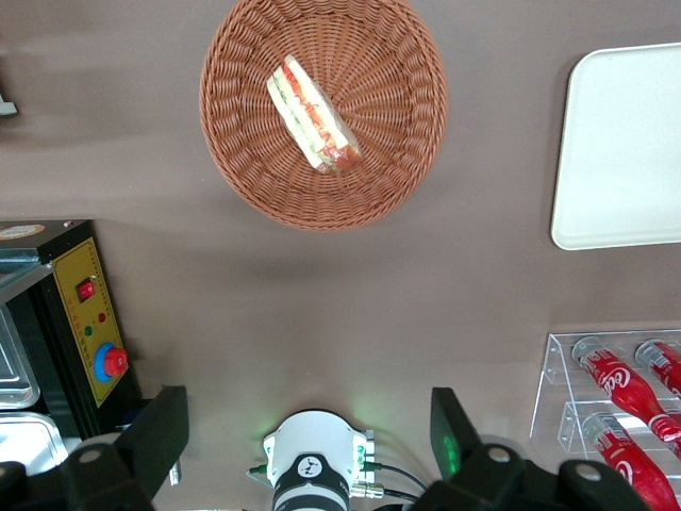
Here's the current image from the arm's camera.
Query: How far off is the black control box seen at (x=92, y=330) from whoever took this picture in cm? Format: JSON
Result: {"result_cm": 58.3}
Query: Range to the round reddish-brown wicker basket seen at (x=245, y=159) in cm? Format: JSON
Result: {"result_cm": 53.7}
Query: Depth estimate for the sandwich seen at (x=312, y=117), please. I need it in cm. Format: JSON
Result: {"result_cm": 44.8}
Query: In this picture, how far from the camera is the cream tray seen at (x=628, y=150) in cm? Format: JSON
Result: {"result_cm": 55.7}
